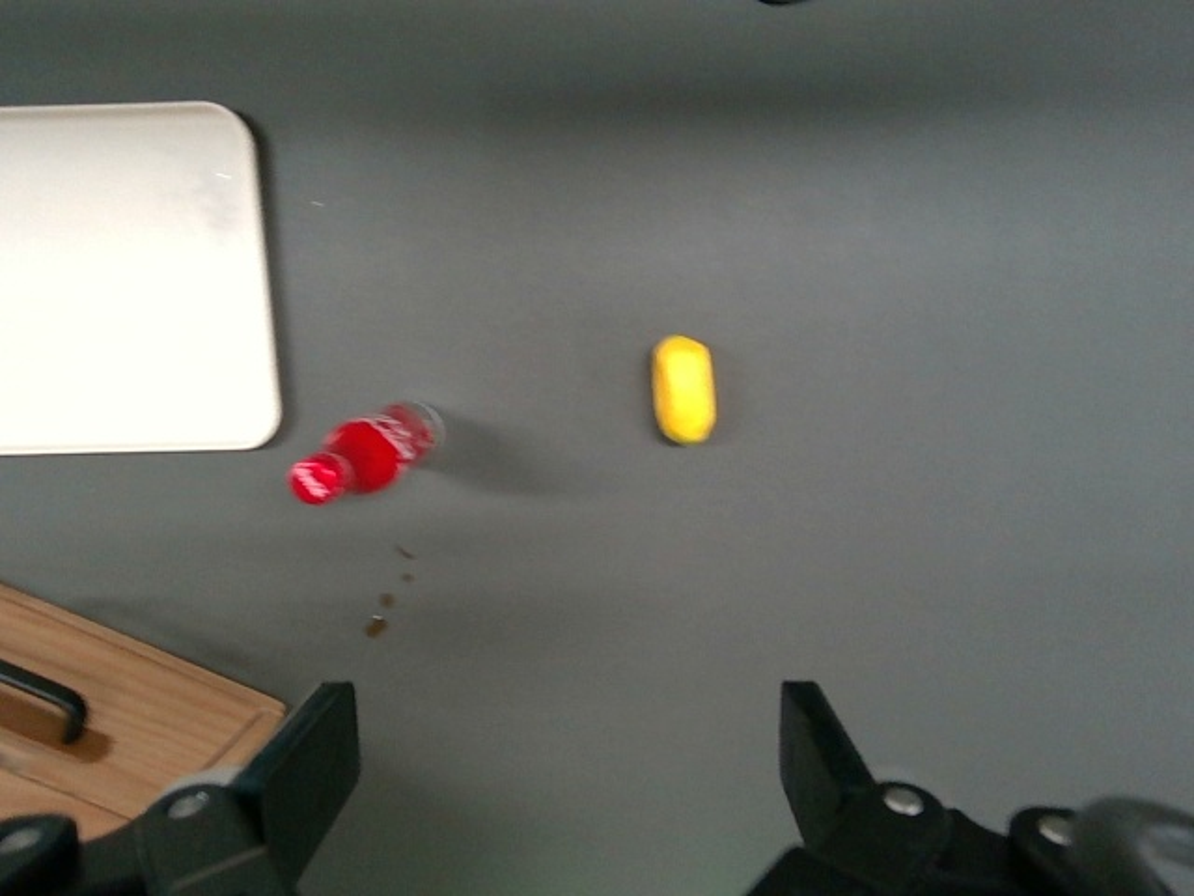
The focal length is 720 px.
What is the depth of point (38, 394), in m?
0.588
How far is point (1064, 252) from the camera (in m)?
0.557
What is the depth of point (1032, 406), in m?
0.578
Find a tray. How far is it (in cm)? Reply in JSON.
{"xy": [129, 279], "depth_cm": 57.0}
